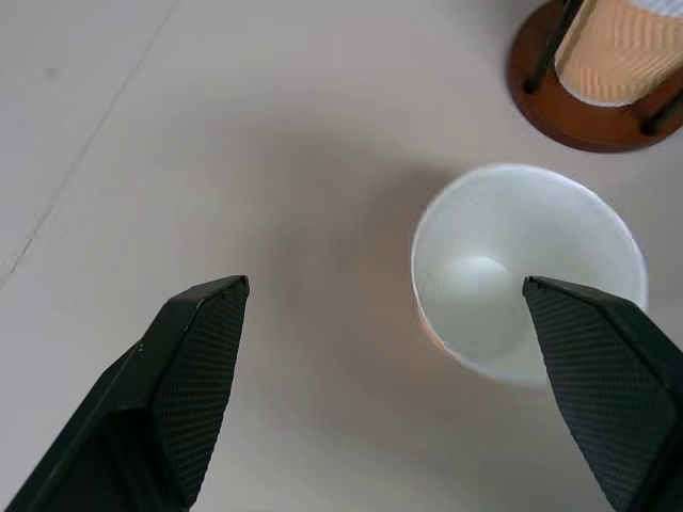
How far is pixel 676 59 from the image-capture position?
179mm

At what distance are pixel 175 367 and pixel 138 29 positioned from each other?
29.7 cm

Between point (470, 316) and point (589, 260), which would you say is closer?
point (589, 260)

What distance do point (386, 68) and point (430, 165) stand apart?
0.070 meters

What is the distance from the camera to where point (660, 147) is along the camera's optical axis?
0.231 meters

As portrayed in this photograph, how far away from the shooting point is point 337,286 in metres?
0.218

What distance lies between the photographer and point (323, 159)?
0.241m

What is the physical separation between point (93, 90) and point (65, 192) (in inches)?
2.83

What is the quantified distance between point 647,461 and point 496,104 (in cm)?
22.5

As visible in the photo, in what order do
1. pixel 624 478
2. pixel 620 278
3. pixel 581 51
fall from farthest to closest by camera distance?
pixel 581 51 > pixel 620 278 > pixel 624 478

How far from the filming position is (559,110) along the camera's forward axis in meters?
0.233

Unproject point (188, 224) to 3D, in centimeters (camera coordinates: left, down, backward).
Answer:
(8.7, -1.9, -23.9)

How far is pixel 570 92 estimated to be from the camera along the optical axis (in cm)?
23.0

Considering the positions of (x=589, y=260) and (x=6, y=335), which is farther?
(x=6, y=335)

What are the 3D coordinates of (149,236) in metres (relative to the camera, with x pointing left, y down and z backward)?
(0.109, -0.012, -0.240)

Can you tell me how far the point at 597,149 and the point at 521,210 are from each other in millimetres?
101

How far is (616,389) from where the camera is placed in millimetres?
70

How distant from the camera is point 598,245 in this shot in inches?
6.04

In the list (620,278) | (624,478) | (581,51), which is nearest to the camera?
(624,478)

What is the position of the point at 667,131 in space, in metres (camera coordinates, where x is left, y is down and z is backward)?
(-0.178, -0.069, -0.226)

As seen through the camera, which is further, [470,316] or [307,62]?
[307,62]

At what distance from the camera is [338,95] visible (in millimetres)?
253

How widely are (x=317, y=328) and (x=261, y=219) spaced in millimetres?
70
